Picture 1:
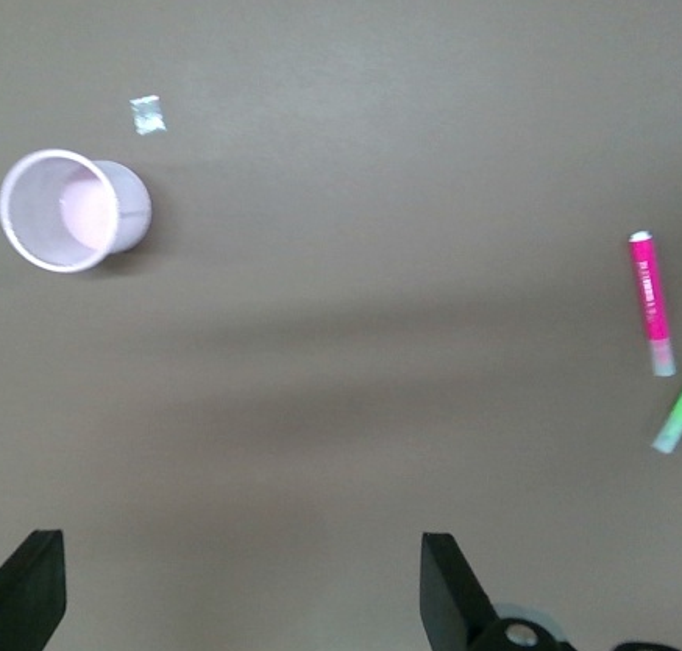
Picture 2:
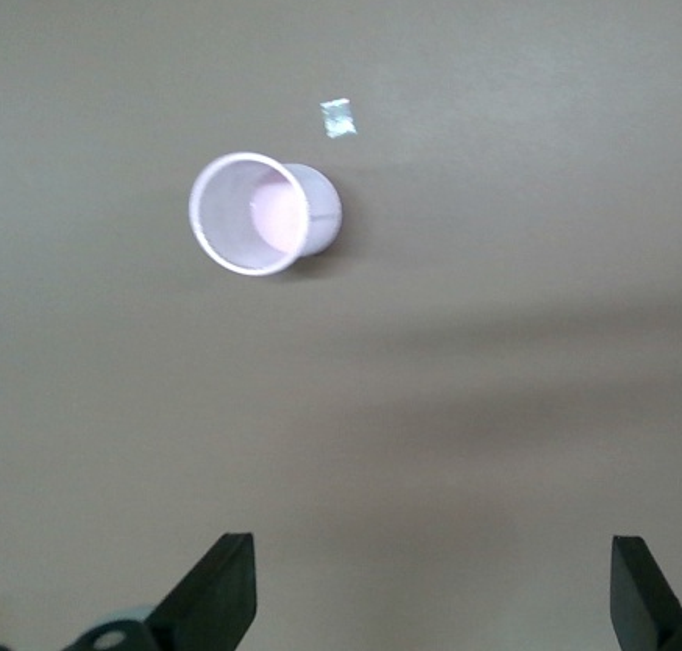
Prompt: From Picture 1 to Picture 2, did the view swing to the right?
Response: No.

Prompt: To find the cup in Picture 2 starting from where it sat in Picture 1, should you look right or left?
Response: Right.

